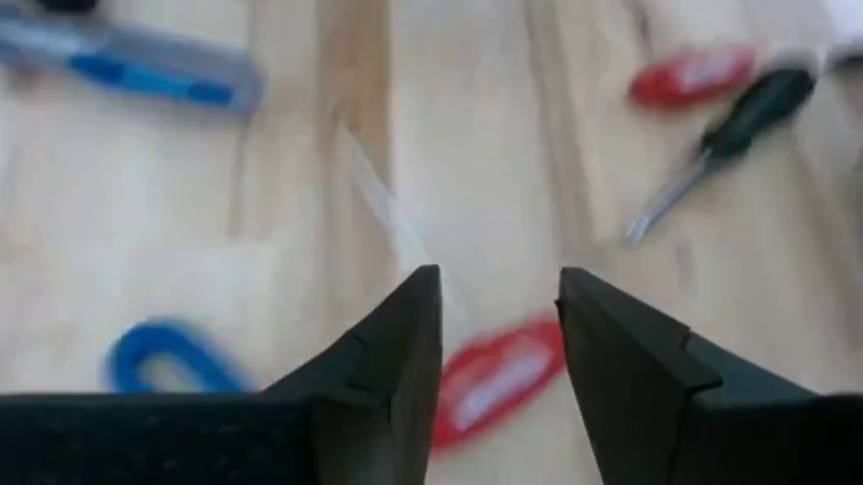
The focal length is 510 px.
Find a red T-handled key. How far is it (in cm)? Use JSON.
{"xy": [688, 81], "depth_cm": 25.0}
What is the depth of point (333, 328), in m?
0.18
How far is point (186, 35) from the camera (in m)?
0.21
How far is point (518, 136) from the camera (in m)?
0.23
